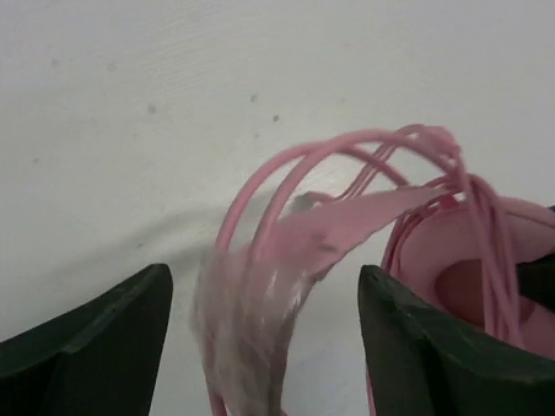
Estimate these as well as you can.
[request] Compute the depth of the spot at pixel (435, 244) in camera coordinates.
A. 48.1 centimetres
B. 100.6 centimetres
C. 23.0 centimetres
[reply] C
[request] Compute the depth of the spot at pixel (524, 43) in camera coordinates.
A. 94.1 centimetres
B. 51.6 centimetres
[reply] B
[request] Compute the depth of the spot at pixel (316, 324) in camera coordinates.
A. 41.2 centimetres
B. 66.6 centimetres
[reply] A
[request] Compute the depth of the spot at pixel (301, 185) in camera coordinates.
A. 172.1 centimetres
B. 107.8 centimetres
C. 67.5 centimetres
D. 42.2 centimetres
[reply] D
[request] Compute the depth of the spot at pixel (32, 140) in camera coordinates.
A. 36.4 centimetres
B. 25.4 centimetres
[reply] A
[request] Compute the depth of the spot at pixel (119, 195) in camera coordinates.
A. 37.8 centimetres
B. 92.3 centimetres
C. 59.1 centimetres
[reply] A
